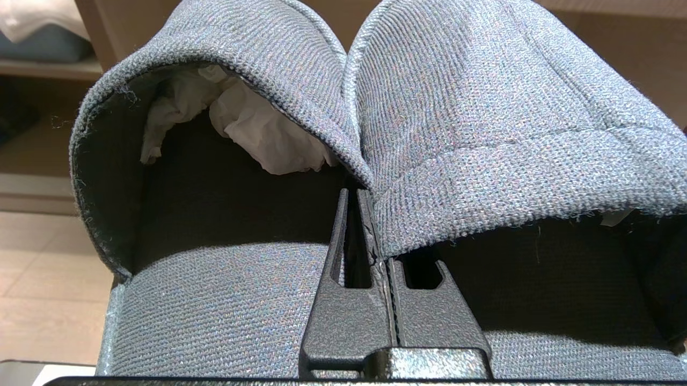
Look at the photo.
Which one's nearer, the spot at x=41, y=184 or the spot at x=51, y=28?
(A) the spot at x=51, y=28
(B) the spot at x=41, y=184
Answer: (A) the spot at x=51, y=28
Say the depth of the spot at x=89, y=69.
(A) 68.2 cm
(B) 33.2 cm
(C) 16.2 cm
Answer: (A) 68.2 cm
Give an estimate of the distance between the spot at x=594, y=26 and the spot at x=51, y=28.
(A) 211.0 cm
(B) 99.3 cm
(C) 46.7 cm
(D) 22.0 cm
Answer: (B) 99.3 cm
